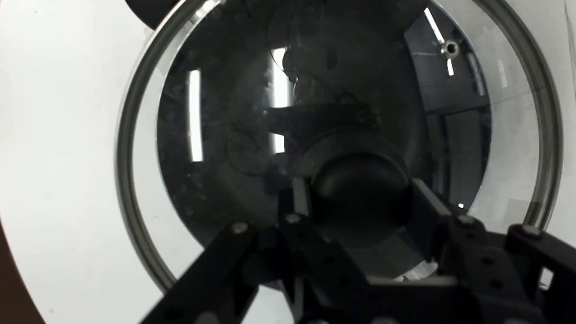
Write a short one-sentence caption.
A black gripper reaches a round, metal-rimmed glass lid on a white surface.
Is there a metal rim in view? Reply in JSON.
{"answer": "yes"}
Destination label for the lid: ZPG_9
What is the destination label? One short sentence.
The destination label is ZPG_9.
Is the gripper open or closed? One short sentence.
The gripper looks closed around the dark knob.
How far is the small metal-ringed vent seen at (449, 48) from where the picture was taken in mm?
200 mm
